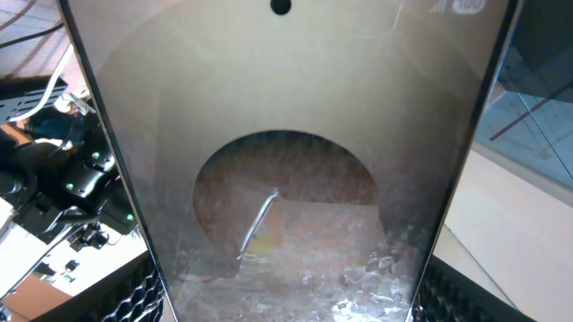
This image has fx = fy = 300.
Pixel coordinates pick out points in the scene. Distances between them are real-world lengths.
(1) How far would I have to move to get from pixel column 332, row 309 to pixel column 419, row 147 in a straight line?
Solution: about 2.4 inches
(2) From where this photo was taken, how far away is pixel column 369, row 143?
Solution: about 2.8 inches
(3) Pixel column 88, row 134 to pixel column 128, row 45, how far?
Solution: about 15.3 inches
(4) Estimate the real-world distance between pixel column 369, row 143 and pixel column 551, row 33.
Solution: about 38.2 inches
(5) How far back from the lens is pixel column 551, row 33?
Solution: about 28.7 inches
